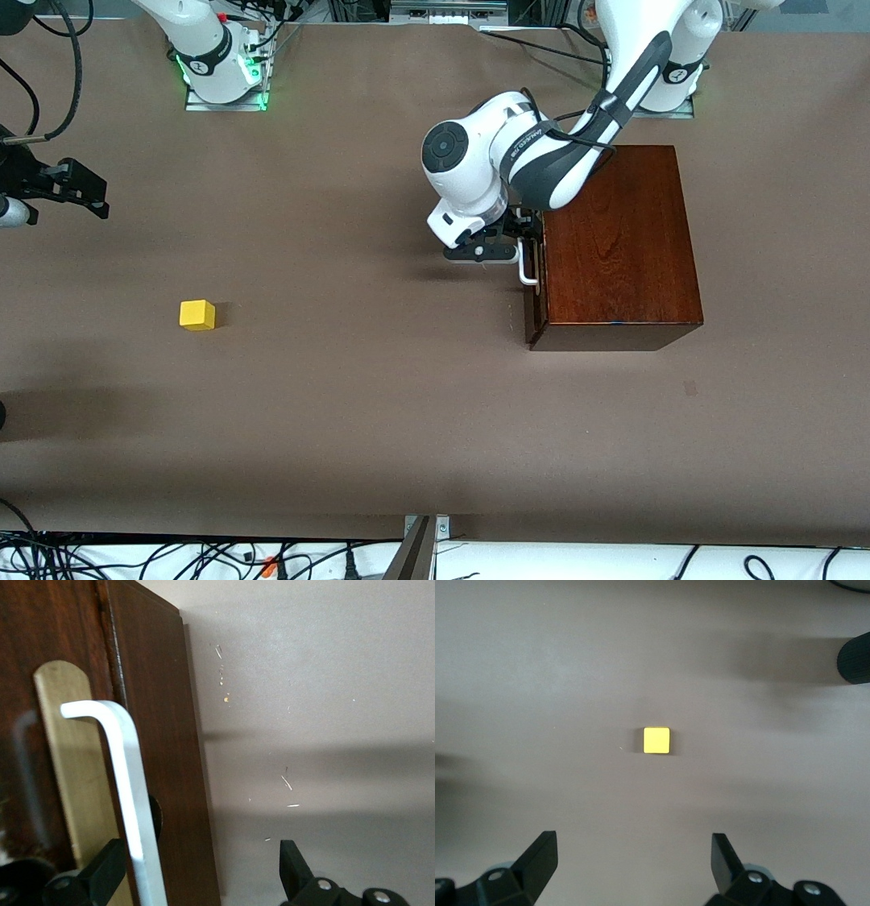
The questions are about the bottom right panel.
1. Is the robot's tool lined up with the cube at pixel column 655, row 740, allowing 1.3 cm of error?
Nope
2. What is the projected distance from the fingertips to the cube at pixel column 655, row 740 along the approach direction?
35.9 cm
